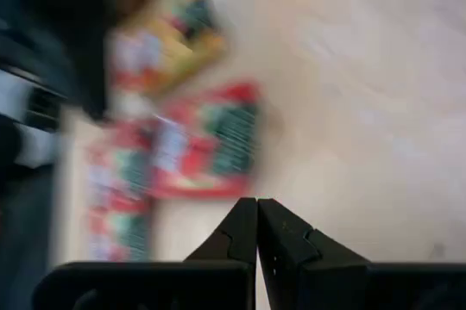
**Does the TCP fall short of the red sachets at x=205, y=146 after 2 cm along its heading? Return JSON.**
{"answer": true}

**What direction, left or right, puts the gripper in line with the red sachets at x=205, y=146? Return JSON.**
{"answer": "left"}

